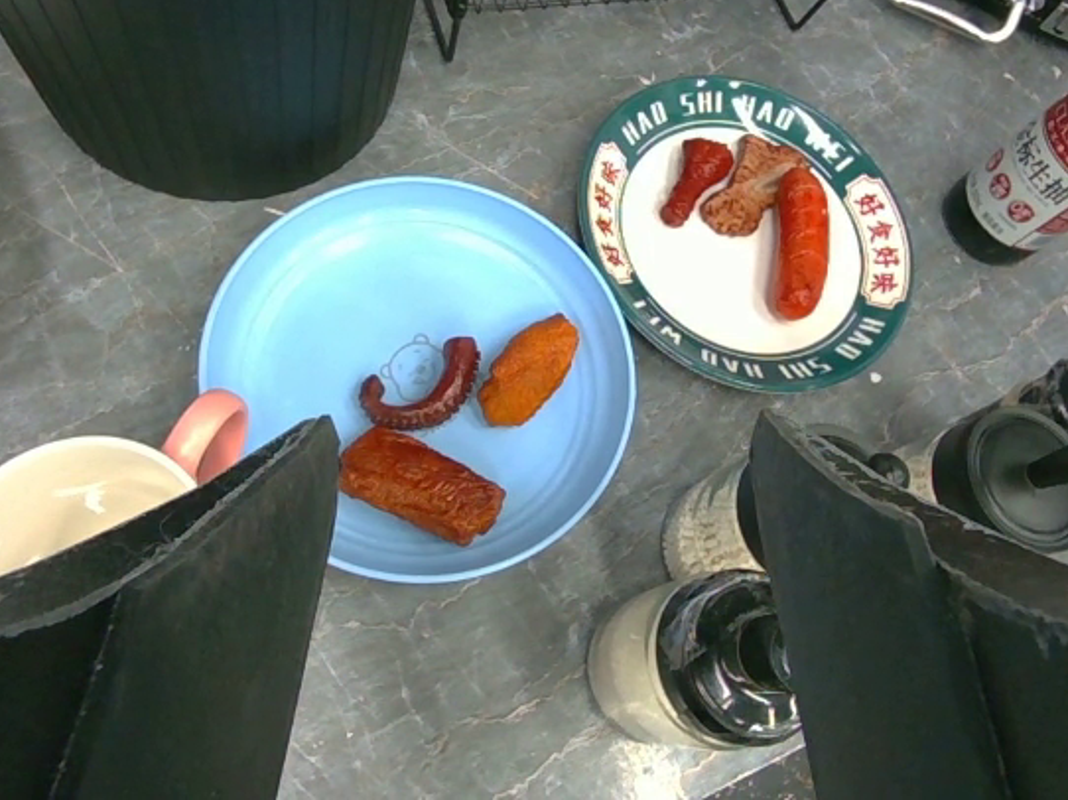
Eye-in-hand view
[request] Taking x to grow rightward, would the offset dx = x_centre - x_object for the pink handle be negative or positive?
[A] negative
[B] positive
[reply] B
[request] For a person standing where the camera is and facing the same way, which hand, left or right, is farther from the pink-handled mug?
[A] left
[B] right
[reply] B
